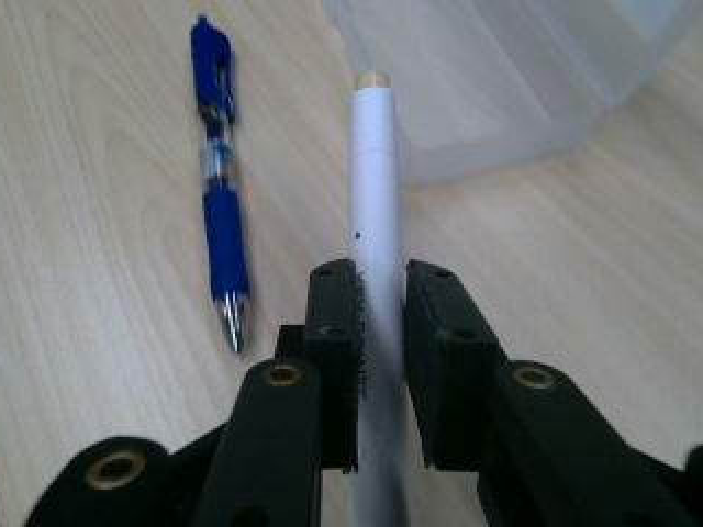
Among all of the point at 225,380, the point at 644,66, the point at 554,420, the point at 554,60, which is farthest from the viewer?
the point at 554,60

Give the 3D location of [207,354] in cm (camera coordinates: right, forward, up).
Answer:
(-4.3, 14.0, -2.7)

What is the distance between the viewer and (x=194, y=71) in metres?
0.182

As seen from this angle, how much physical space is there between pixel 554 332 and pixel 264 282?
9.1cm

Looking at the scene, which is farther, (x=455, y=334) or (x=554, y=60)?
(x=554, y=60)

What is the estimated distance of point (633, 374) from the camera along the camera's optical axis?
0.473 ft

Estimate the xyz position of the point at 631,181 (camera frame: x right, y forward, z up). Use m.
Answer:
(0.102, 0.179, 0.030)

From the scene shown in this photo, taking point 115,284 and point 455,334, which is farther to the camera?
point 115,284

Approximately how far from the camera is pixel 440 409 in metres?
0.070

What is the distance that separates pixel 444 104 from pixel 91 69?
146 mm

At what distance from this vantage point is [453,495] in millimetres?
120

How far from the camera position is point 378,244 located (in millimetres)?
90

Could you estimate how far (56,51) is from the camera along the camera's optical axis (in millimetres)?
196

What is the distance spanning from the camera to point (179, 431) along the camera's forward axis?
0.129 metres

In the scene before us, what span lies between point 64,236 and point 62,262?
1.0 cm

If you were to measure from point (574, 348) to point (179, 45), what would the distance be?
0.634 ft

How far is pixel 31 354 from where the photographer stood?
0.448 feet

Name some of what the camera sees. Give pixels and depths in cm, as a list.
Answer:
- thin white pen (376, 185): 9.5 cm
